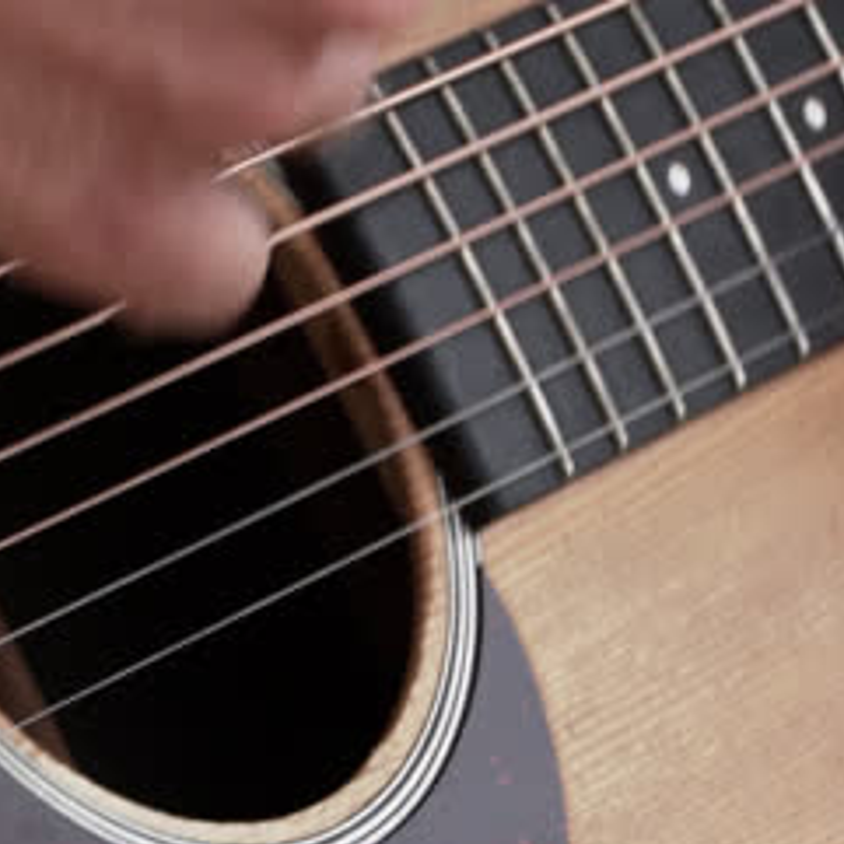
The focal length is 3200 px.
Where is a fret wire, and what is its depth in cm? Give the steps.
Pixel: (537, 264)
Edges: (432, 57), (628, 446)
Size in the image = sqrt((628 - 432)^2 + (446 - 57)^2) = 436 px
Actual size ≈ 5.4 cm
Distance from the camera = focal length * actual size / size in the image = 3200 * 5.4 / 436 = 39.6 cm
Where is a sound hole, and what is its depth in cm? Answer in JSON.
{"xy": [47, 586], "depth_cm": 41.8}
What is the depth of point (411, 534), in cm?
39.3
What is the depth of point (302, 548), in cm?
42.3
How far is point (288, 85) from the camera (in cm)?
30.4
